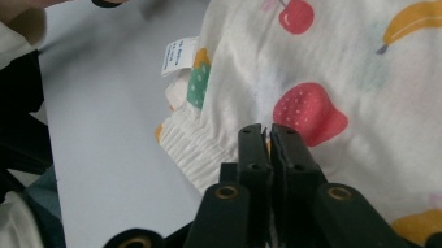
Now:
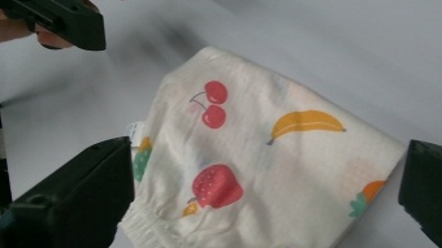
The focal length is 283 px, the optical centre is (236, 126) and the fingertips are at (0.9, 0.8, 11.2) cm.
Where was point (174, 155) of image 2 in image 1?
[242, 71]
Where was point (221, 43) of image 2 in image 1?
out of view
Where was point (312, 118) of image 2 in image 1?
out of view
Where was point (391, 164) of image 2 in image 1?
out of view
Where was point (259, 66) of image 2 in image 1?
out of view
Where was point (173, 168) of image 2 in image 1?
[243, 89]
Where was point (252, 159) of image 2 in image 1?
[355, 74]
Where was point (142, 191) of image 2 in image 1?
[206, 123]
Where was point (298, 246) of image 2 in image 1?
out of view
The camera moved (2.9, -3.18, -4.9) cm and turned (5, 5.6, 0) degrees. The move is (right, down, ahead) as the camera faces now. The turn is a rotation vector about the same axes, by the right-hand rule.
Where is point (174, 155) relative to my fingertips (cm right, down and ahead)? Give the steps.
Match in image 1: (242, 71)
Lens distortion: small
Corrected for the turn = (242, 71) rotated by (-5, -5.6, 0) degrees = (214, 96)
Disparity in y = 96 - 155 = -59 px
Pixels from centre = 96 - 126 = -30 px
Depth = (focal length × move down - pixels from centre × move ahead) / disparity = (283 × (-3.18) - (-30) × (-4.9)) / (-59) = (-899.94 - 147) / (-59) = -1046.94 / (-59) = 17.7 cm
Right of the camera = (x - centre x) × depth / focal length = (174 - 236) × 17.7 / 283 = -3.9 cm
Down from the camera = (y - centre y) × depth / focal length = (155 - 126) × 17.7 / 283 = 1.8 cm
Offset = (right, down, depth) - fingertips = (-3.9, 1.8, 17.7) - (0.9, 0.8, 11.2) = (-4.8, 1.0, 6.5) cm
If I closed now, would that point be between the fingertips? no
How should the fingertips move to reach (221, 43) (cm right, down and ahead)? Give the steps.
Match in image 1: out of view, so can't triangulate
Depth ≈ 24.5 cm
Right of the camera = (x - centre x) × depth / focal length = (221 - 236) × 24.5 / 283 = -1.3 cm
Down from the camera = (y - centre y) × depth / focal length = (43 - 126) × 24.5 / 283 = -7.2 cm
Offset = (right, down, depth) - fingertips = (-1.3, -7.2, 24.5) - (0.9, 0.8, 11.2) = (-2.2, -8.0, 13.3) cm
If I closed now, would that point be between the fingertips? no
